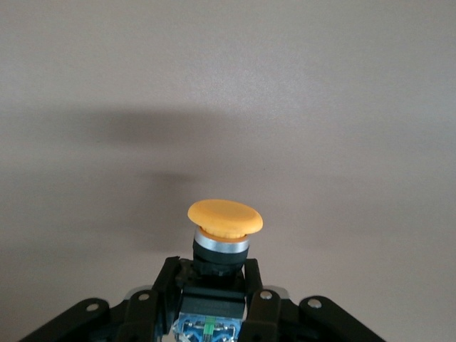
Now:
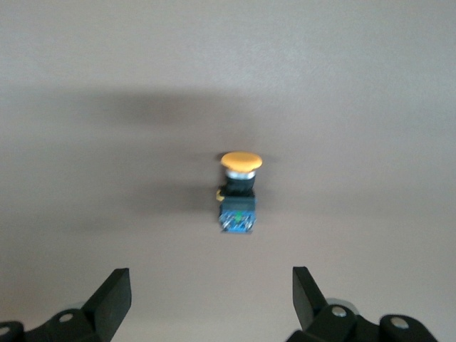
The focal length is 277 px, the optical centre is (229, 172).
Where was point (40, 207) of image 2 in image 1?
[18, 245]
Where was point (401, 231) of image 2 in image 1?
[406, 266]
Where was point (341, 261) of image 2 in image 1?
[344, 300]
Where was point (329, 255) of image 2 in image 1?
[332, 293]
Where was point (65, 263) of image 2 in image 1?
[43, 307]
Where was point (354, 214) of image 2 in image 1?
[357, 250]
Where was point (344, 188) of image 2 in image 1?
[346, 222]
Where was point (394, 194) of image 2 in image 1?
[398, 228]
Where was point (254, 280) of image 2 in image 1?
hidden
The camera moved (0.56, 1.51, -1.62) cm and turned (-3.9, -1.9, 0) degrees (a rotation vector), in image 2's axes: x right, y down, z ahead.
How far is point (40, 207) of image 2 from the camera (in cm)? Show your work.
In image 1: (18, 245)
Lens distortion: small
Without the rotation = (18, 245) rotated by (3.9, 1.9, 0) degrees = (35, 224)
Shift in y = 224 - 207 = 17 px
Pixels from centre = 224 - 172 = 52 px
Depth = (focal length * move down - pixels from centre * move ahead) / shift = (277 * 1.51 - 52 * (-1.62)) / 17 = (418.27 - (-84.24)) / 17 = 502.51 / 17 = 29.6 cm
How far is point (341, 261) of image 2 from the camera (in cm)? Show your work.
In image 1: (344, 300)
Lens distortion: small
Without the rotation = (344, 300) rotated by (3.9, 1.9, 0) degrees = (351, 279)
Shift in y = 279 - 261 = 18 px
Pixels from centre = 279 - 172 = 107 px
Depth = (focal length * move down - pixels from centre * move ahead) / shift = (277 * 1.51 - 107 * (-1.62)) / 18 = (418.27 - (-173.34)) / 18 = 591.61 / 18 = 32.9 cm
